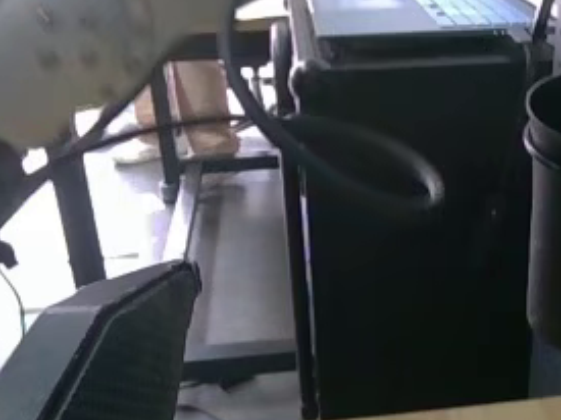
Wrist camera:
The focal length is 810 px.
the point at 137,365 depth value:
9cm
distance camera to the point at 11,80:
25cm
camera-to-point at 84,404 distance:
8cm
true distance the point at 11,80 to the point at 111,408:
19cm
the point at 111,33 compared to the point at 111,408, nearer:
the point at 111,408
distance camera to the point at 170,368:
10cm
